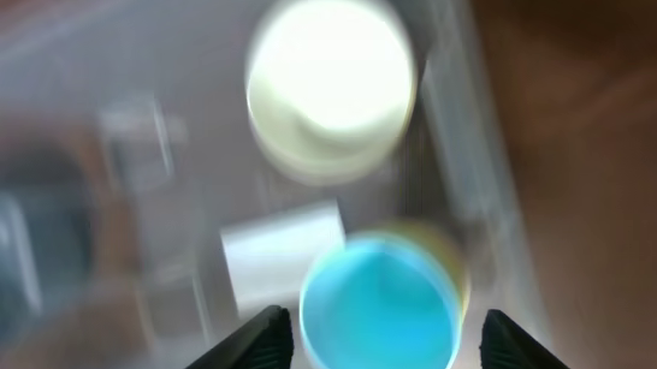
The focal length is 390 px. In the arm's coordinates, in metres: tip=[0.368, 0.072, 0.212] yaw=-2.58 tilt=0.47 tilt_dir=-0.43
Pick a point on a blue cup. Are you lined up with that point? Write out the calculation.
Blue cup: pixel (362, 345)
Where the gripper would land: (458, 232)
Gap right in the picture ≈ -0.042 m
Gap up in the picture ≈ -0.052 m
Picture right, in the arm's axes = (cos(yaw), sin(yaw)) = (cos(-2.58), sin(-2.58)) = (-0.846, -0.533)
Picture up, in the arm's axes = (-sin(yaw), cos(yaw)) = (0.533, -0.846)
Move = gap right · picture right + gap up · picture up = -0.042 · (-0.846, -0.533) + (-0.052) · (0.533, -0.846) = (0.008, 0.066) m
Goal = tip + move = (0.368, 0.072) + (0.008, 0.066) = (0.376, 0.138) m
Distance to move = √(0.008² + 0.066²) = 0.066 m
Lined up (within 0.02 m)? 0.066 ≥ 0.02, so no
